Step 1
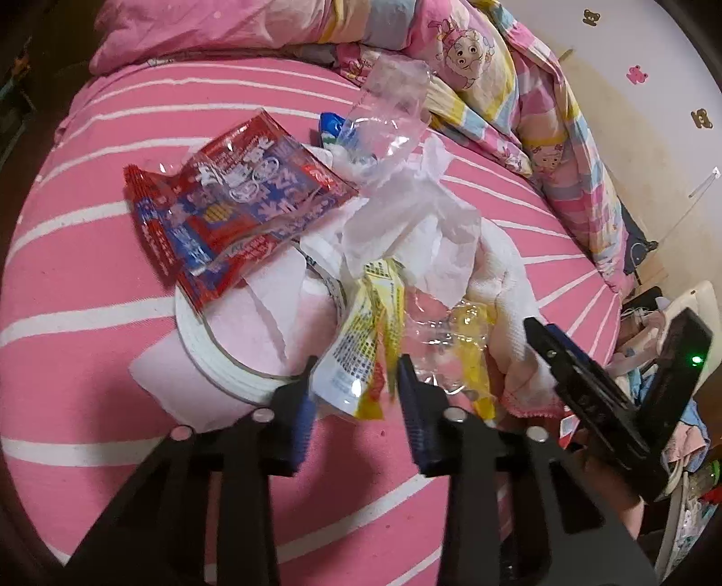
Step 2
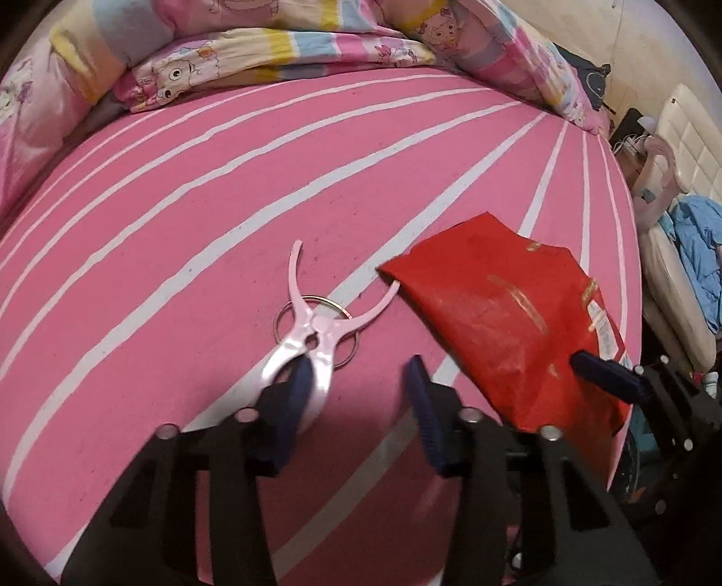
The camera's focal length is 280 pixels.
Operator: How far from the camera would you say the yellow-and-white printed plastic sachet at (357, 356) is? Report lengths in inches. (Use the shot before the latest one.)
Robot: 4 in
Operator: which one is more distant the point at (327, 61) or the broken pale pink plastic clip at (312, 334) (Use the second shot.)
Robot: the point at (327, 61)
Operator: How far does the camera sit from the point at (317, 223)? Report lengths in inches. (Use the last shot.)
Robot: 6 in
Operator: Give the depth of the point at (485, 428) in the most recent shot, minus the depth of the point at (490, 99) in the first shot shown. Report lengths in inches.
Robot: -13 in
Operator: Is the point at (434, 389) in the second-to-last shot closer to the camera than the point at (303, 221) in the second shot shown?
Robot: yes
